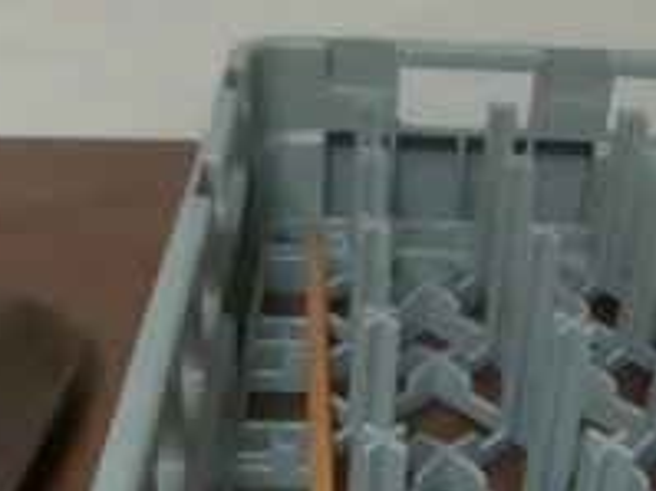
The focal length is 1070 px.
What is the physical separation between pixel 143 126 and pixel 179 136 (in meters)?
0.021

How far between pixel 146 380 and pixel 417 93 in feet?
0.928

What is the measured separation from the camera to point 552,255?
0.336 meters

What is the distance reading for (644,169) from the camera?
47.0 centimetres

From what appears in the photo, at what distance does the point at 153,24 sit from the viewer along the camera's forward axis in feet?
1.947

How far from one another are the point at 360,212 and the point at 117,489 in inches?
7.67

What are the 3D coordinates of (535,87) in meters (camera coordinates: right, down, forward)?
(0.093, -0.070, 0.475)

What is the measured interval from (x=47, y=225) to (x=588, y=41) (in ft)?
1.011

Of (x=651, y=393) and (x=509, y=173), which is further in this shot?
(x=509, y=173)

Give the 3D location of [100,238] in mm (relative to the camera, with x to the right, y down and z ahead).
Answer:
(-106, -3, 516)

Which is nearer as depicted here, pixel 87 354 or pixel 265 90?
pixel 87 354

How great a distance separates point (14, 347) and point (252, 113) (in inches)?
5.32

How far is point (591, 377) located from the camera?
0.390m

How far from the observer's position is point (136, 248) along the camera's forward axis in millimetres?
512

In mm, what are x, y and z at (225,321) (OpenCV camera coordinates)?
(-32, 24, 341)

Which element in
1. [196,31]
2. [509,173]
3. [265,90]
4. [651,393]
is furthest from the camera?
[196,31]

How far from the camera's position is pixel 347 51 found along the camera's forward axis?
474 mm

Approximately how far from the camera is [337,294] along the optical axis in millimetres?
453

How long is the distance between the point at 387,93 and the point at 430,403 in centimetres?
15.2

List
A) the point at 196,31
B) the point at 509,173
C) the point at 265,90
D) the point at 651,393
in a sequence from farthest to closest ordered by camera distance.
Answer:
1. the point at 196,31
2. the point at 265,90
3. the point at 509,173
4. the point at 651,393

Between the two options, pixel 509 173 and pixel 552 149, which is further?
pixel 552 149

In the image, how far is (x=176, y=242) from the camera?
1.000 feet

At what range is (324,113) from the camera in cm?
48.2
